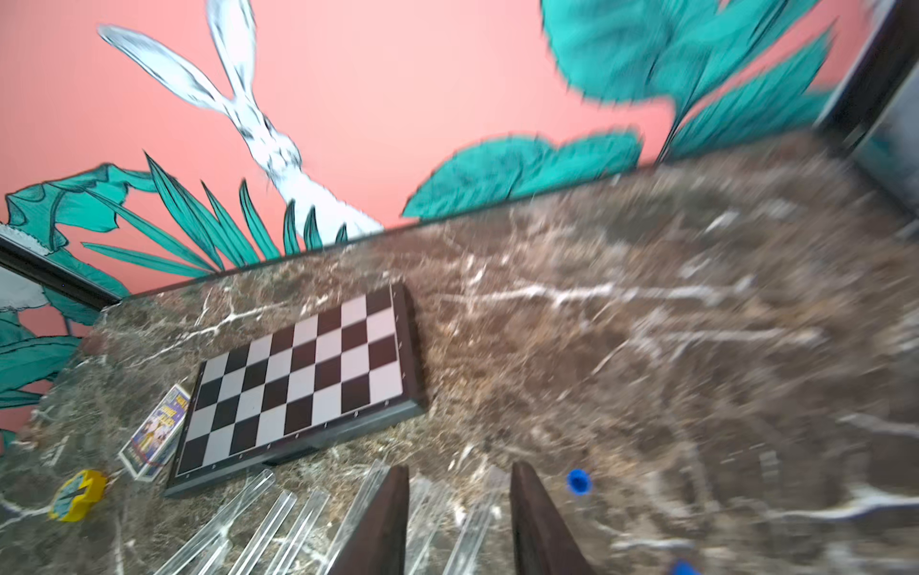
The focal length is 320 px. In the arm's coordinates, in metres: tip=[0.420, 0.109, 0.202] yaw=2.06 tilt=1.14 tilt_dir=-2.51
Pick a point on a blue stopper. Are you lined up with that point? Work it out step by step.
Blue stopper: at (579, 480)
Going straight down, the gripper lands at: (532, 529)
Error right in the picture ≈ 0.040 m
Error up in the picture ≈ 0.028 m
Picture right, in the arm's axes = (cos(yaw), sin(yaw)) = (cos(2.06), sin(2.06)) = (-0.470, 0.883)
Picture up, in the arm's axes = (-sin(yaw), cos(yaw)) = (-0.883, -0.470)
Move = error right × picture right + error up × picture up = 0.040 × (-0.470, 0.883) + 0.028 × (-0.883, -0.470) = (-0.044, 0.022) m
Goal = tip + move = (0.420, 0.109) + (-0.044, 0.022) = (0.376, 0.131) m
Distance to move = √((-0.044)² + 0.022²) = 0.049 m
Lined up (within 0.02 m)? 0.049 ≥ 0.02, so no
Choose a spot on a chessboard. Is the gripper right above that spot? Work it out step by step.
Chessboard: at (320, 384)
Going straight down, the gripper lands at: (532, 529)
Error right in the picture ≈ -0.198 m
Error up in the picture ≈ 0.116 m
Picture right, in the arm's axes = (cos(yaw), sin(yaw)) = (cos(2.06), sin(2.06)) = (-0.470, 0.883)
Picture up, in the arm's axes = (-sin(yaw), cos(yaw)) = (-0.883, -0.470)
Move = error right × picture right + error up × picture up = -0.198 × (-0.470, 0.883) + 0.116 × (-0.883, -0.470) = (-0.009, -0.229) m
Goal = tip + move = (0.420, 0.109) + (-0.009, -0.229) = (0.411, -0.120) m
Distance to move = √((-0.009)² + (-0.229)²) = 0.229 m
Lined up (within 0.02 m)? 0.229 ≥ 0.02, so no
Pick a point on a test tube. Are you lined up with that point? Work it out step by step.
Test tube: at (285, 501)
Going straight down, the gripper lands at: (532, 529)
Error right in the picture ≈ -0.233 m
Error up in the picture ≈ 0.022 m
Picture right, in the arm's axes = (cos(yaw), sin(yaw)) = (cos(2.06), sin(2.06)) = (-0.470, 0.883)
Picture up, in the arm's axes = (-sin(yaw), cos(yaw)) = (-0.883, -0.470)
Move = error right × picture right + error up × picture up = -0.233 × (-0.470, 0.883) + 0.022 × (-0.883, -0.470) = (0.090, -0.216) m
Goal = tip + move = (0.420, 0.109) + (0.090, -0.216) = (0.510, -0.107) m
Distance to move = √(0.090² + (-0.216)²) = 0.234 m
Lined up (within 0.02 m)? 0.234 ≥ 0.02, so no
